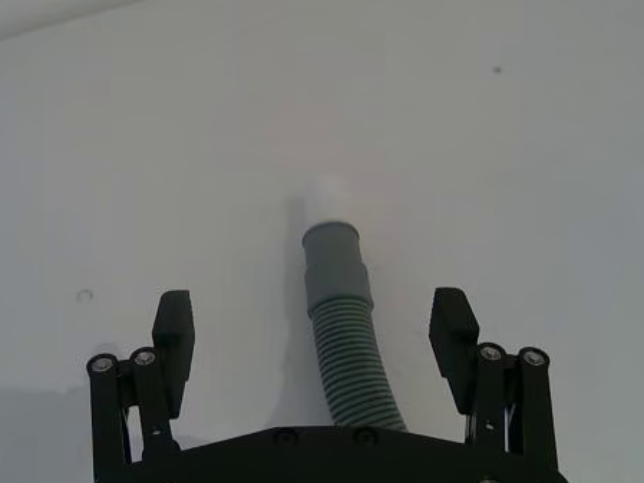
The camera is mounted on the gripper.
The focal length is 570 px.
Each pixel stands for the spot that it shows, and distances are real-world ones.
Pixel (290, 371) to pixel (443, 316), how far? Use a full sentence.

The distance from pixel (290, 371) to pixel (443, 316) is 10.2 centimeters.

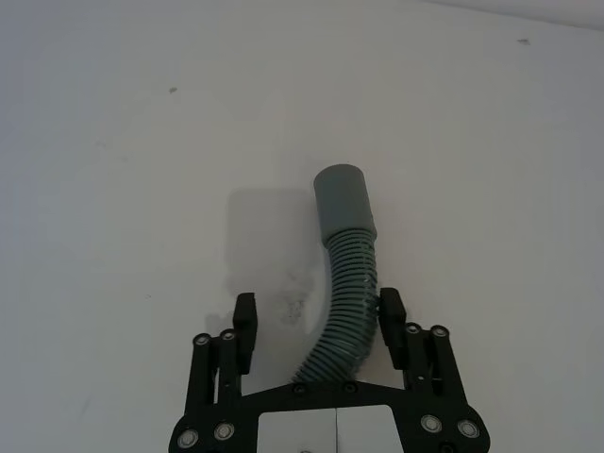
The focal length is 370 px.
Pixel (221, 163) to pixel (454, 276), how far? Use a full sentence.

The distance from pixel (221, 163) to pixel (454, 276) is 15.6 centimeters.

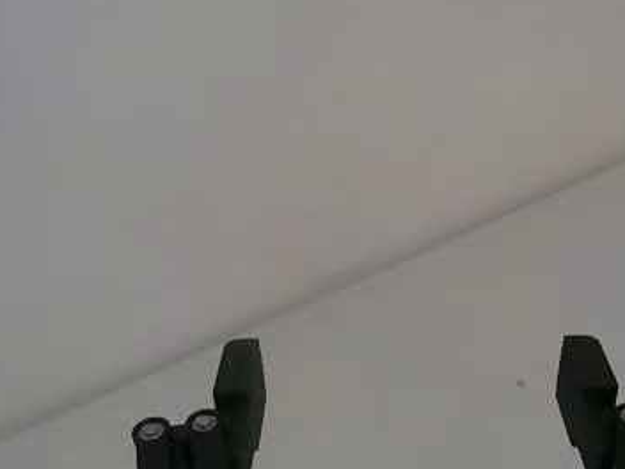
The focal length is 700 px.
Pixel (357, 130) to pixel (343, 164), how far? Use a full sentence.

The distance from pixel (357, 130) to pixel (343, 164) is 2.5 centimeters.

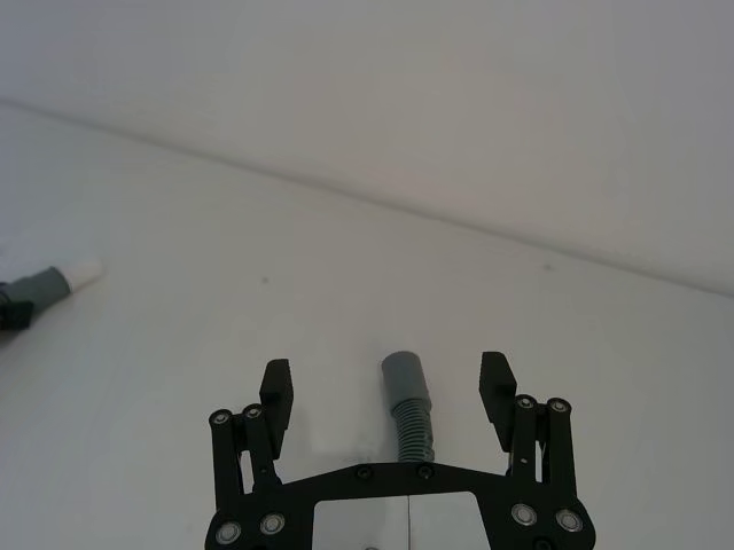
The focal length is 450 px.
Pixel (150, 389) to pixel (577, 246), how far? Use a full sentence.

The distance from pixel (150, 389) to pixel (577, 246) is 43.1 centimeters.

